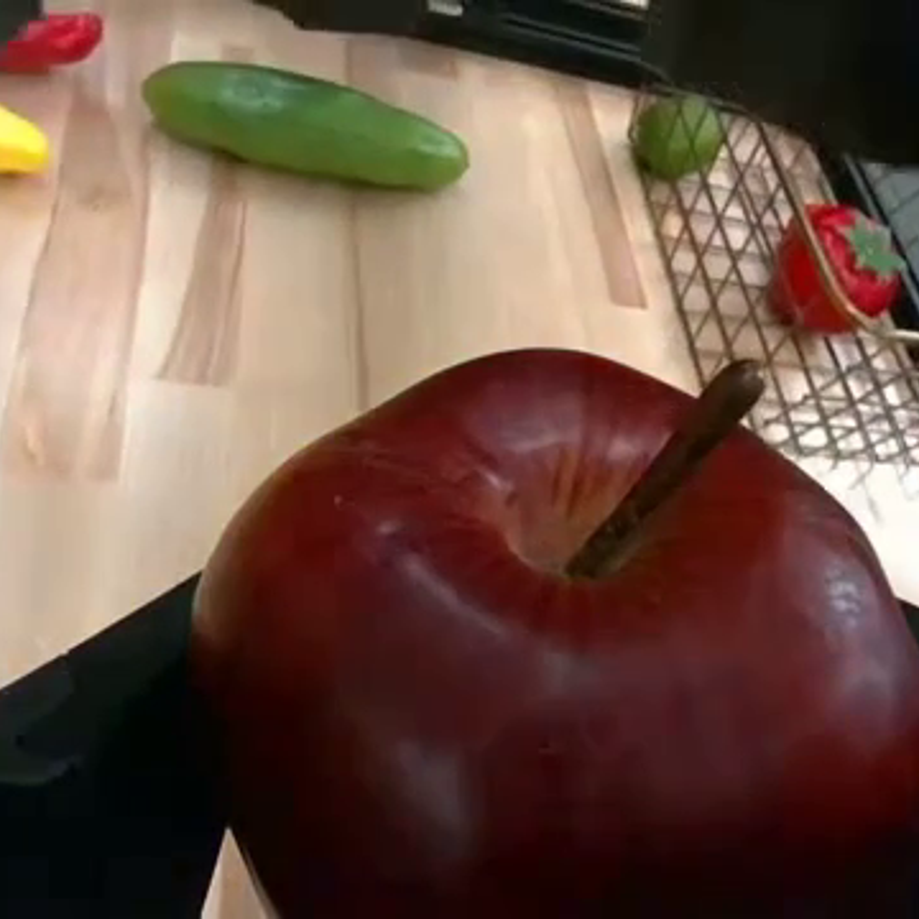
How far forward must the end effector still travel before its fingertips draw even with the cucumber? 340 millimeters
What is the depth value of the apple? 57 millimeters
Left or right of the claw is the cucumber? left
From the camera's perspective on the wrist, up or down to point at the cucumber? up
